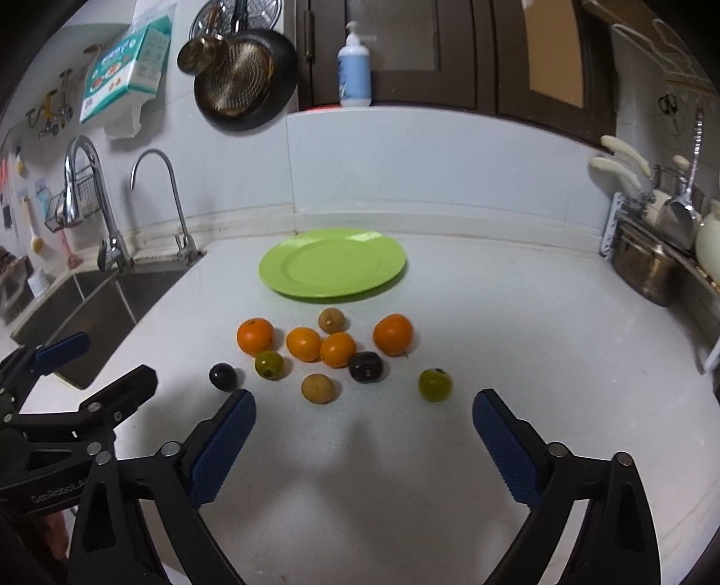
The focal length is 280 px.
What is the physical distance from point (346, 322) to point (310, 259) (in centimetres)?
16.6

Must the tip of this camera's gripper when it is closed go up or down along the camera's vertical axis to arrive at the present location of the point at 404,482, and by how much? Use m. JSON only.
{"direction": "down", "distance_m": 0.088}

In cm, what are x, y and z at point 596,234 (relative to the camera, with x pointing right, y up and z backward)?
(55.6, 17.8, -47.2)

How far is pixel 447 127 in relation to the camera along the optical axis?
40.8cm

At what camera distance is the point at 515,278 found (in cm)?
39.2

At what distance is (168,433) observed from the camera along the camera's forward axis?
19.0cm

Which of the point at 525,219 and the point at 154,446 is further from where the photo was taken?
the point at 525,219

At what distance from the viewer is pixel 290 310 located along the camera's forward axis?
33.8 cm

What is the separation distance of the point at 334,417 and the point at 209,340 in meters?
0.184

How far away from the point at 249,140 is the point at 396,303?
432 mm

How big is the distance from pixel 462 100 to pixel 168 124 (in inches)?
25.14

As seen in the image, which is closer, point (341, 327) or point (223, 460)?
point (223, 460)

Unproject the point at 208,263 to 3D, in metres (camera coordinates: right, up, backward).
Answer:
(-0.297, 0.087, -0.465)

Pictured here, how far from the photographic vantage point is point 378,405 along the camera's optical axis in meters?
0.227

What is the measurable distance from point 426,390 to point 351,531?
0.128m

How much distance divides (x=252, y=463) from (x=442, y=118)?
55.9 centimetres

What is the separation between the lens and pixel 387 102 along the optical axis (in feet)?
1.446

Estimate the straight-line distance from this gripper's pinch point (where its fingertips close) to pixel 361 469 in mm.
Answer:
96

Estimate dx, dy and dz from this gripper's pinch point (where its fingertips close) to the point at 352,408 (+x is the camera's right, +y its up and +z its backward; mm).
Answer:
(-11, -48, -95)

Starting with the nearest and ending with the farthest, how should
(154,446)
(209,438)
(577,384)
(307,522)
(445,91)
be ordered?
(209,438)
(307,522)
(154,446)
(577,384)
(445,91)

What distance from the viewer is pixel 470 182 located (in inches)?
18.34

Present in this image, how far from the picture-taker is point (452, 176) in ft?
1.523

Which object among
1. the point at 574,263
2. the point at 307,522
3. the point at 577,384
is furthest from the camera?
the point at 574,263

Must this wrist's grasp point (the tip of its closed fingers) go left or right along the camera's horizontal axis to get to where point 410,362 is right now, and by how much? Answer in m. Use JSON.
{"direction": "right", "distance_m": 0.044}

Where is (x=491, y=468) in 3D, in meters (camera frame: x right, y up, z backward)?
(0.097, -0.122, -0.170)

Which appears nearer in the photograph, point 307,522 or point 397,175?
point 307,522

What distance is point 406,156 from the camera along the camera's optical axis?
45.1cm
